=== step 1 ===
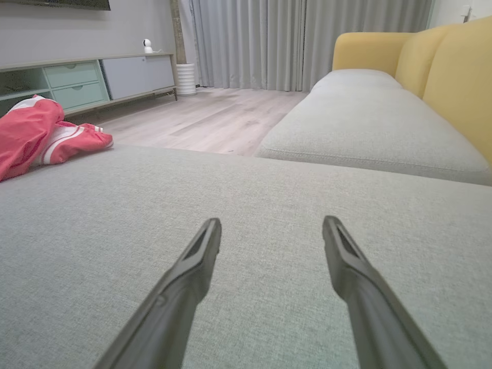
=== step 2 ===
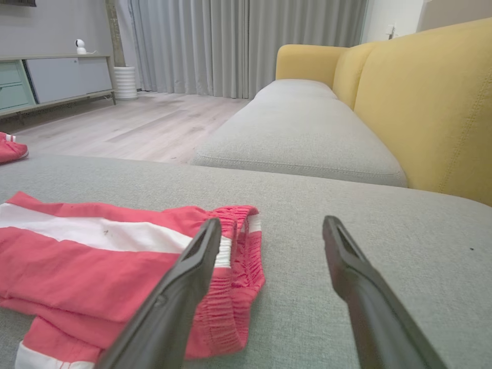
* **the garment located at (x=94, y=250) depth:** 20 cm
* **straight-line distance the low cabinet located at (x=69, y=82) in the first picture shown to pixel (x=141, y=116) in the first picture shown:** 61 cm
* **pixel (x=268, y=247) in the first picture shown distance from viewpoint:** 23 cm
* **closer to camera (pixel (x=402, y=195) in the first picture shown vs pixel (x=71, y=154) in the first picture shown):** pixel (x=402, y=195) in the first picture shown
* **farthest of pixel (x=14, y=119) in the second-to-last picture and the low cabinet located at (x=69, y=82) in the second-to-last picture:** the low cabinet located at (x=69, y=82) in the second-to-last picture
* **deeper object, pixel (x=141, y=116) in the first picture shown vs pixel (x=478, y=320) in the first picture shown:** pixel (x=141, y=116) in the first picture shown
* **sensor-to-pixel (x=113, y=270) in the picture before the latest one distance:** 23 cm
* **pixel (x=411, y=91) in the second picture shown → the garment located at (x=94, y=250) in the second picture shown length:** 84 cm
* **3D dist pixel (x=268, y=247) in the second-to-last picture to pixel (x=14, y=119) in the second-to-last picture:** 50 cm
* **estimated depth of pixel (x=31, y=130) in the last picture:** 203 cm
